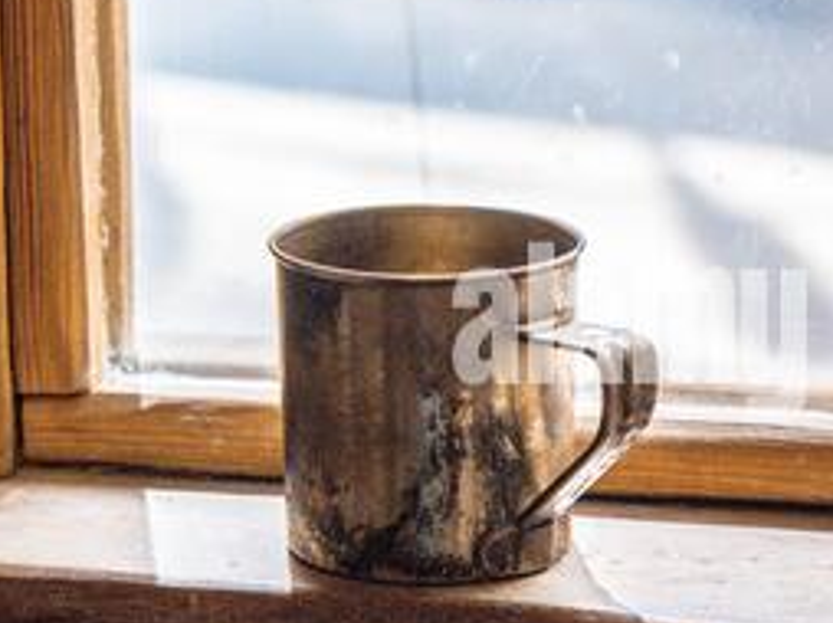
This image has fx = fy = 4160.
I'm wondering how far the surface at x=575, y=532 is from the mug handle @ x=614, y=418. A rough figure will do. 74mm
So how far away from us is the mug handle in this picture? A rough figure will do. 1091mm
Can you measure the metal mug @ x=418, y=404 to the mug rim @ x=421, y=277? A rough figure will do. 34mm
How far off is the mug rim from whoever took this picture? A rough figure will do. 1081mm
